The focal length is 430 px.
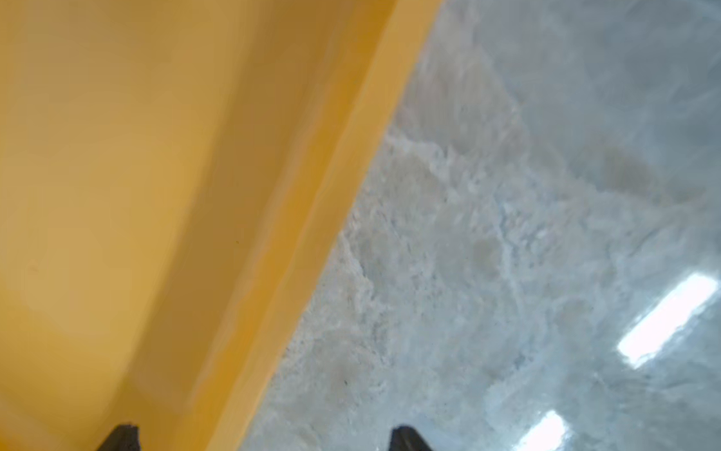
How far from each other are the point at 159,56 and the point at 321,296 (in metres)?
0.106

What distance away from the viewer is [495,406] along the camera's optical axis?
0.172m

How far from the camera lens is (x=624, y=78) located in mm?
145

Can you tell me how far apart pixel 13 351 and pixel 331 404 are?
16.4 centimetres

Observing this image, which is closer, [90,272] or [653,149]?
[653,149]

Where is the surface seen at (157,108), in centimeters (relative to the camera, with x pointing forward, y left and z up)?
(15.6, 8.0, 4.3)

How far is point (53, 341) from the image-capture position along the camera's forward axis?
0.621 ft

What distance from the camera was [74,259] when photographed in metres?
0.176

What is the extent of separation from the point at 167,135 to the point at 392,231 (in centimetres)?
9.3

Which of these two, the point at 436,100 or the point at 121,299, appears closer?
the point at 436,100

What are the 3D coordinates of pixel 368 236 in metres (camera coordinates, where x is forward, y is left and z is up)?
(0.162, -0.001, -0.004)

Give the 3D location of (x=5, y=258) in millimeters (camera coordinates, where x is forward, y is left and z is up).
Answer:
(181, 171, -15)

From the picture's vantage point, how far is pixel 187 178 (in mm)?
162

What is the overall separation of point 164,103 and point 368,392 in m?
0.132

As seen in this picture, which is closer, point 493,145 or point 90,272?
point 493,145

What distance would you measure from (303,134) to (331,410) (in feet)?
0.341

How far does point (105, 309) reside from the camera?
18.1 cm

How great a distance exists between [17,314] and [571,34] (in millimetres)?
254

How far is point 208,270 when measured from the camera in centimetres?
17.1

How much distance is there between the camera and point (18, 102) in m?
0.162

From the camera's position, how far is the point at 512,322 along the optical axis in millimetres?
164
